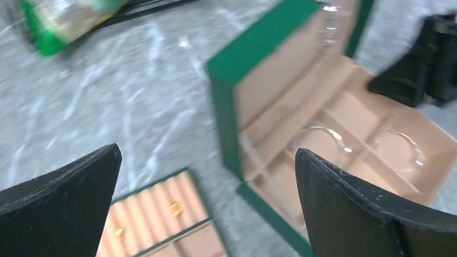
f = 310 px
the box located at (288, 84) forward distance from tips along the tool axis	154 mm
